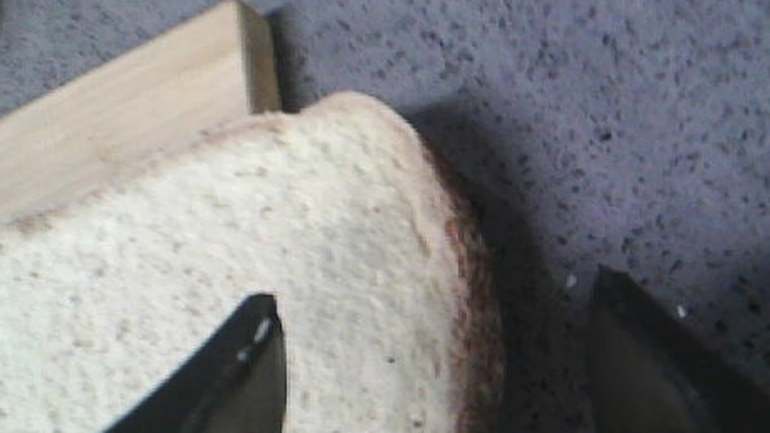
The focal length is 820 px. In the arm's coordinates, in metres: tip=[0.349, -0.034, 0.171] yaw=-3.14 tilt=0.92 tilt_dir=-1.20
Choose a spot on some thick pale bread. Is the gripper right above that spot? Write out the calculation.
Thick pale bread: pixel (322, 207)
Going straight down, the gripper lands at: (591, 409)
Offset right in the picture ≈ -0.046 m
Offset up in the picture ≈ 0.041 m
Picture right, in the arm's axes = (cos(yaw), sin(yaw)) = (cos(-3.14), sin(-3.14)) = (-1.000, -0.002)
Picture up, in the arm's axes = (-sin(yaw), cos(yaw)) = (0.002, -1.000)
Move = offset right · picture right + offset up · picture up = -0.046 · (-1.000, -0.002) + 0.041 · (0.002, -1.000) = (0.046, -0.041) m
Target = tip + move = (0.349, -0.034) + (0.046, -0.041) = (0.395, -0.075) m
Length of the move = √(0.046² + (-0.041)²) = 0.062 m
Lined up (within 0.02 m)? 0.062 ≥ 0.02, so no
